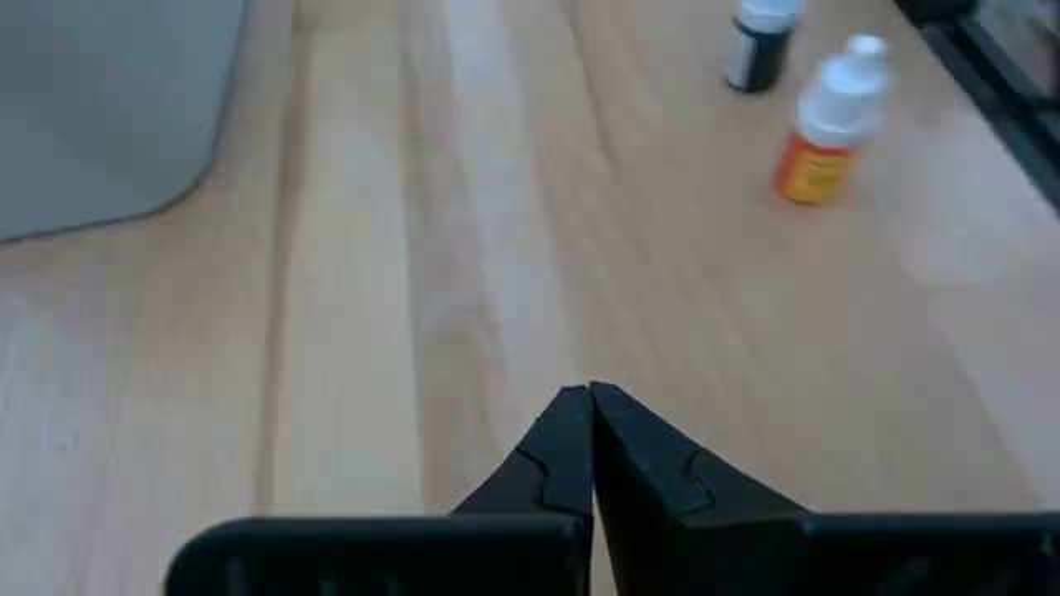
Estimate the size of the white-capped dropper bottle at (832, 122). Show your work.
Physical size ≈ 4.5 cm
Edge pixels: (787, 196), (883, 41)
Size in the image = √((883 - 787)² + (196 - 41)²) = 182 px
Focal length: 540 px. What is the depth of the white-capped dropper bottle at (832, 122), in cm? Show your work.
Distance = focal length × physical size / size in the image = 540 × 4.5 / 182 = 13.4 cm
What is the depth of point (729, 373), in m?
0.136
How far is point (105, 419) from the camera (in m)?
0.155
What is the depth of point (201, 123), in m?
0.203
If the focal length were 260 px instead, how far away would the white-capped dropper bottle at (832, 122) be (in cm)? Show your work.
Distance = focal length × physical size / size in the image = 260 × 4.5 / 182 = 6.4 cm
